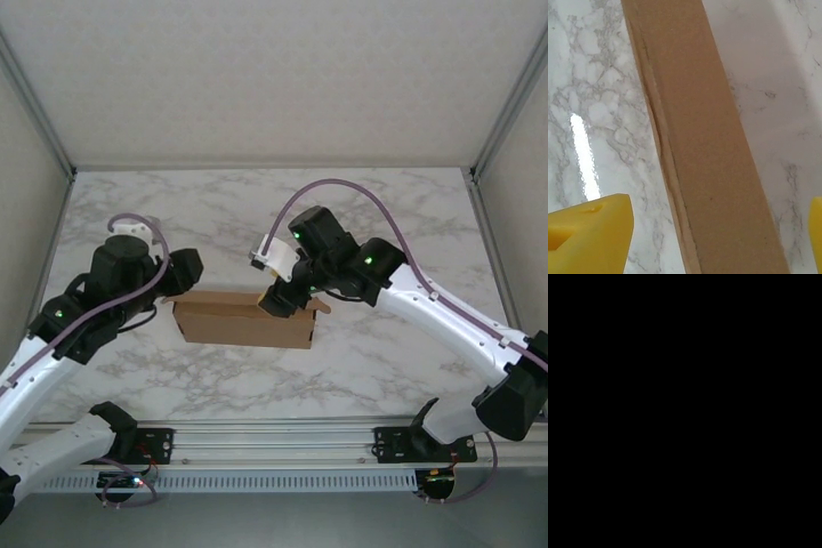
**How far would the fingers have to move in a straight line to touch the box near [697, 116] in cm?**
7.1 cm.

